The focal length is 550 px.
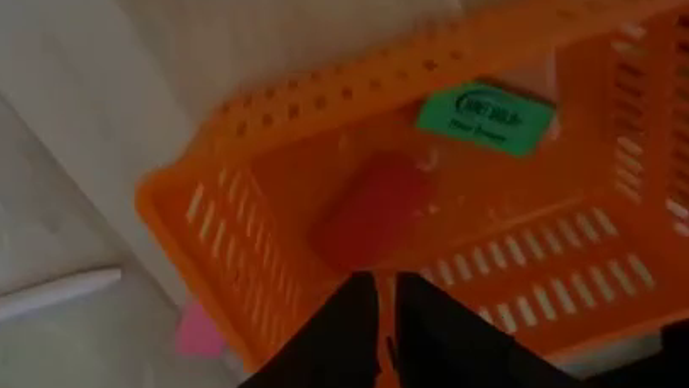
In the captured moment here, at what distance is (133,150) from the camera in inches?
7.17

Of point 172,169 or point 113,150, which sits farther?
point 113,150

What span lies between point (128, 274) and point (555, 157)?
168mm

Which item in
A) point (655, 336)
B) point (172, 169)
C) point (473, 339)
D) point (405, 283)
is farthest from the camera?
point (655, 336)

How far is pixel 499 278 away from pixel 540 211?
0.109 ft

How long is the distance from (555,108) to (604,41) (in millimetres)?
26

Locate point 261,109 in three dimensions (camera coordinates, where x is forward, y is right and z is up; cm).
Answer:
(15.4, -2.3, 2.3)

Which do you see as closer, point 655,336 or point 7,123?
point 7,123

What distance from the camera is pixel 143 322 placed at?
22.5 cm

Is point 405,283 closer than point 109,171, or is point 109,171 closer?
point 405,283

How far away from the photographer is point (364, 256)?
21.3 centimetres

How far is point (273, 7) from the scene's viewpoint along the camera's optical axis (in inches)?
6.46

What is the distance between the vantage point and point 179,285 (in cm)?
21.7

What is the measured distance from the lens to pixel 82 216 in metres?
0.193

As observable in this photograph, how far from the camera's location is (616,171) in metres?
0.207

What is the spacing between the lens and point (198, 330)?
0.232 metres

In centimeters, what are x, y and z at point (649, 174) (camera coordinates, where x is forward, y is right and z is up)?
(19.0, 10.5, 0.7)

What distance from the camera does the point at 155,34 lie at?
0.535 ft

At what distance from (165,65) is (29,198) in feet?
0.226

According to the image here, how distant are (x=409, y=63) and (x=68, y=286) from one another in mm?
154

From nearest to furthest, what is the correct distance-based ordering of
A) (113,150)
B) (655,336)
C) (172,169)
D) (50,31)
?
(172,169)
(50,31)
(113,150)
(655,336)

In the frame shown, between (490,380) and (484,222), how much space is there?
161mm

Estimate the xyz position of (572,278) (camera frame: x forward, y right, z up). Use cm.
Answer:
(20.1, 8.4, -3.1)
